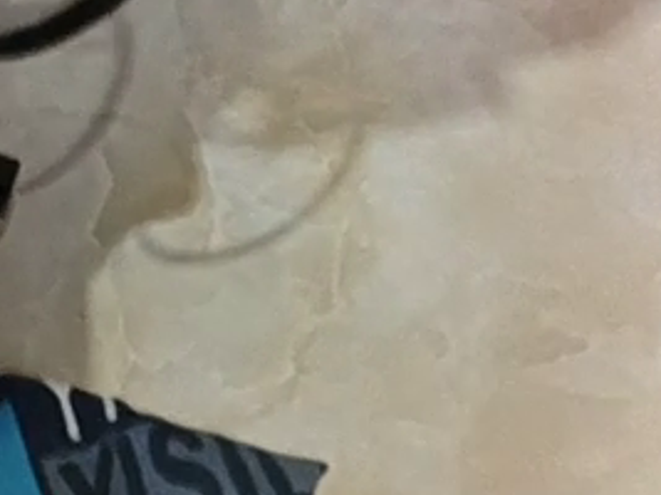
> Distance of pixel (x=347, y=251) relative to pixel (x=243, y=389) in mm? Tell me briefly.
About 40 millimeters.
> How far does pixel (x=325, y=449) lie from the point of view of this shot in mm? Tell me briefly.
Roughly 168 millimeters from the viewpoint.
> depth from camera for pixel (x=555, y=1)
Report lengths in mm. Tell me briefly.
Looks like 231 millimeters.
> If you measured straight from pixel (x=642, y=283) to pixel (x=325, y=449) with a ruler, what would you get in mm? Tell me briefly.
Roughly 79 millimeters in a straight line.
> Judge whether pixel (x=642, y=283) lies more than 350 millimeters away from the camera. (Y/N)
N.
